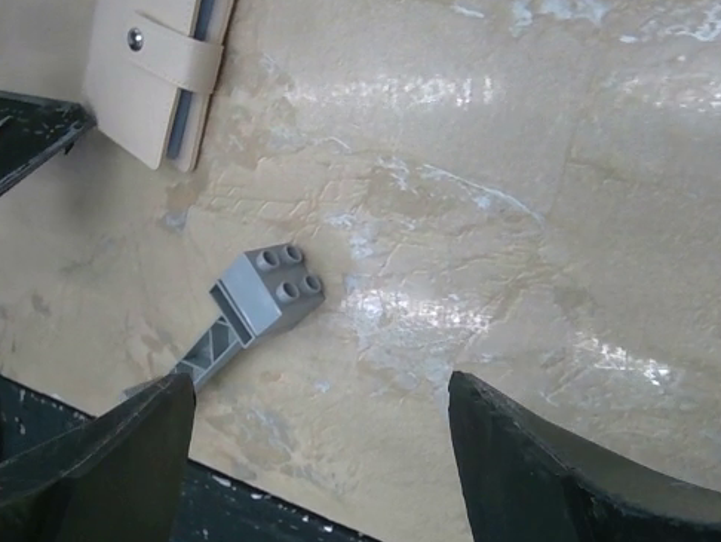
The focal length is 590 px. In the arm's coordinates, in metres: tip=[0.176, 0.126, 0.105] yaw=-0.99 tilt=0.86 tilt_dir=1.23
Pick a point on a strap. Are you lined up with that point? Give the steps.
Strap: at (184, 60)
Going straight down, the gripper lands at: (464, 314)
Offset right in the image ≈ -0.123 m
Offset up in the image ≈ 0.101 m
Image right, in the arm's axes = (cos(yaw), sin(yaw)) = (cos(-0.99), sin(-0.99)) = (0.549, -0.836)
Image up, in the arm's axes = (-sin(yaw), cos(yaw)) = (0.836, 0.549)
Move = offset right * image right + offset up * image up = -0.123 * (0.549, -0.836) + 0.101 * (0.836, 0.549) = (0.017, 0.158) m
Goal = tip + move = (0.176, 0.126) + (0.017, 0.158) = (0.193, 0.284) m
Distance to move = sqrt(0.017^2 + 0.158^2) = 0.159 m
Lined up (within 0.02 m)? 0.159 >= 0.02, so no
